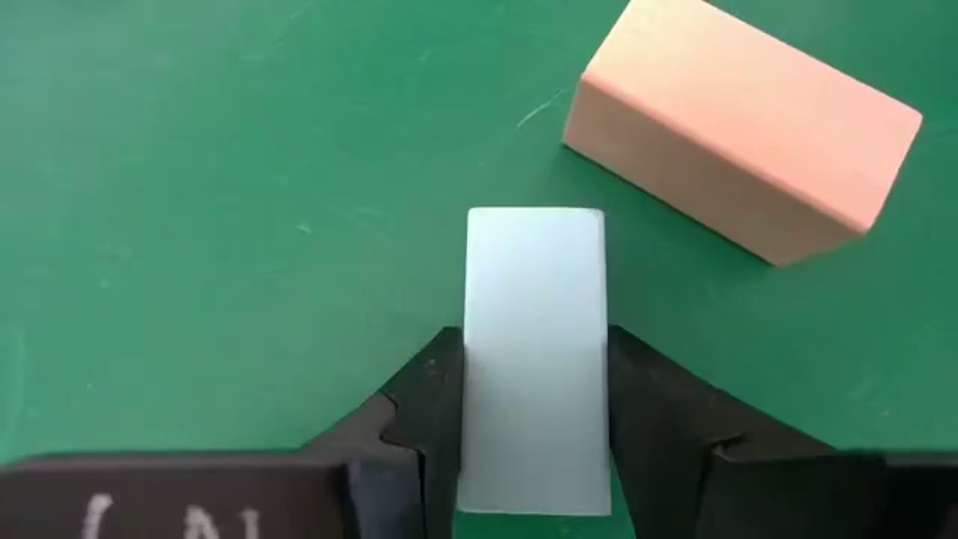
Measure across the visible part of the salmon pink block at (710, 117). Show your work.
True span ≈ 6.1 cm
Edges: (593, 58), (882, 206)
Span in pixels = √((882 − 593)² + (206 − 58)²) = 325 px
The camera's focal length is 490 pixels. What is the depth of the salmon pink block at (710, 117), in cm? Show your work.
Depth = focal length × true span / span in pixels = 490 × 6.1 / 325 = 9.2 cm
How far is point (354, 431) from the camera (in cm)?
6.3
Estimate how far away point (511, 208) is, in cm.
10.4
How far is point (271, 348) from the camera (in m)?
0.11
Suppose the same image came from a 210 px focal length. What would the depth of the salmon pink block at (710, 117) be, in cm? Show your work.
Depth = focal length × true span / span in pixels = 210 × 6.1 / 325 = 3.9 cm
